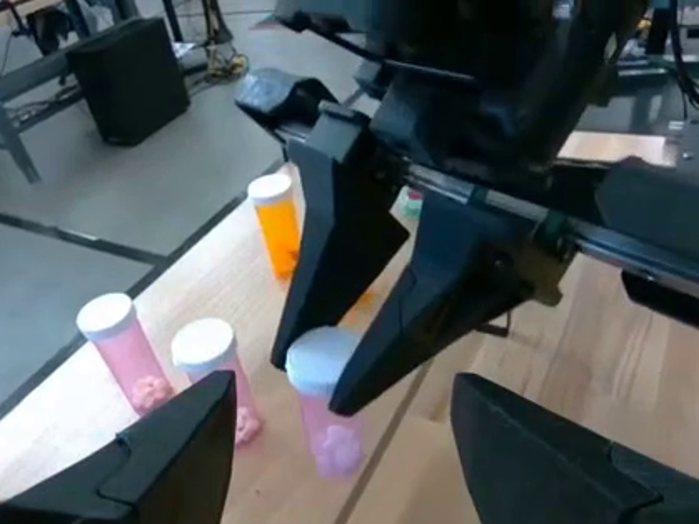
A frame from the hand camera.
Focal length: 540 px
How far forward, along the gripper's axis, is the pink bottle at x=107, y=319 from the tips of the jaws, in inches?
That'd be 5.2in.
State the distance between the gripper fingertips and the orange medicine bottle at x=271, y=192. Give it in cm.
22.2cm away.
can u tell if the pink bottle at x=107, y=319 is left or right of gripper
Left for the pink bottle at x=107, y=319.
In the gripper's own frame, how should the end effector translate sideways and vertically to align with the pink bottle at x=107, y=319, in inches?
Move 4.0in left and 1.4in down.
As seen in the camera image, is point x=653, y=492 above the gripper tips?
No.
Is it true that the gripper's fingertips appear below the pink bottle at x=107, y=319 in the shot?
Yes.
